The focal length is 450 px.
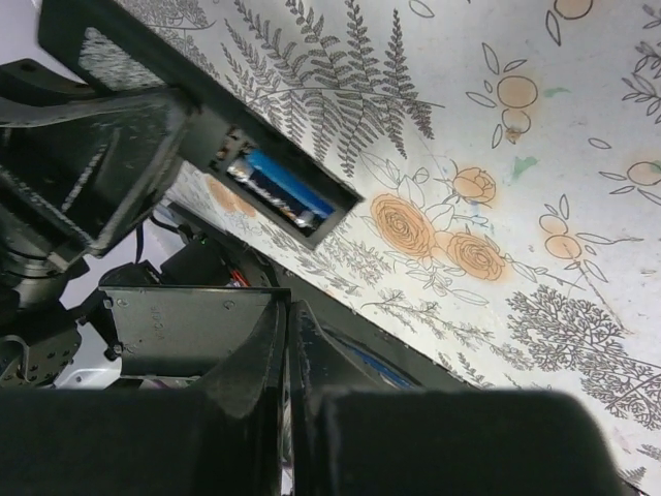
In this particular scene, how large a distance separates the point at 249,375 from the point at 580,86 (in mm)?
120

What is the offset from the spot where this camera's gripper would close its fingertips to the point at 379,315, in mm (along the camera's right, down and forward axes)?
(48, 28, 170)

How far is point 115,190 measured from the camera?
19.6 cm

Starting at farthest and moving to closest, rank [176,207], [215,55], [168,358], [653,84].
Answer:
1. [176,207]
2. [215,55]
3. [168,358]
4. [653,84]

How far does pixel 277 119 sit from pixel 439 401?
9.33 inches

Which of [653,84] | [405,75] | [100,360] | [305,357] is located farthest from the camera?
[100,360]

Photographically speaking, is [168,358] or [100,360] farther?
[100,360]

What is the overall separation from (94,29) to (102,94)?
26 millimetres

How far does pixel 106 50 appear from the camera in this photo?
0.169 m

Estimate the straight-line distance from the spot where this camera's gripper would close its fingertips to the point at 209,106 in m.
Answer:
0.088

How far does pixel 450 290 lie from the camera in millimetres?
238

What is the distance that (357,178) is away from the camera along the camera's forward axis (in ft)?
0.768

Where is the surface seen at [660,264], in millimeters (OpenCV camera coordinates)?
(103, 5, 148)

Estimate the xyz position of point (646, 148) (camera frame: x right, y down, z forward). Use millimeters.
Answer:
(86, -27, 130)

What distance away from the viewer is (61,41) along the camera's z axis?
0.173m

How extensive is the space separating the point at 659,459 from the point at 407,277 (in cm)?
13.7

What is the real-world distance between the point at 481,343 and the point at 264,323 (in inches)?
6.68

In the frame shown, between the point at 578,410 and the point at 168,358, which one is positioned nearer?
the point at 578,410

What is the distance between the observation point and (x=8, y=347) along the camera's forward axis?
0.914ft

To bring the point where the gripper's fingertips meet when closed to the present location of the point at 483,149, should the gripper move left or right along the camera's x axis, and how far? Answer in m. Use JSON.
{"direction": "right", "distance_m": 0.069}

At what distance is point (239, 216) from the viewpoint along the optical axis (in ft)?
1.309

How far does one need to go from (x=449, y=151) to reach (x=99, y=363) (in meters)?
0.376

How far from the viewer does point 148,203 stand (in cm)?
22.2

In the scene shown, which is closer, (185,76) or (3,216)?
(185,76)

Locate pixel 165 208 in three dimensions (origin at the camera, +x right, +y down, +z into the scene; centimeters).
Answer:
(-20.6, -5.0, 54.3)

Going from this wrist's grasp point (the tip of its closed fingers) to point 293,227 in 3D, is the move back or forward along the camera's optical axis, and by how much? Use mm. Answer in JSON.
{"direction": "forward", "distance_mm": 49}

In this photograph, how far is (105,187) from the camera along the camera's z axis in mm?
196
